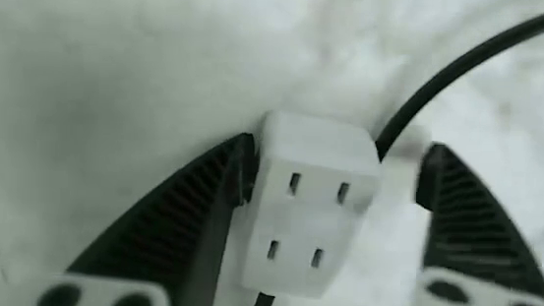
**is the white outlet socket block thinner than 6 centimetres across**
Yes.

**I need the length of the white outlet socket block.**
About 5.7 centimetres.

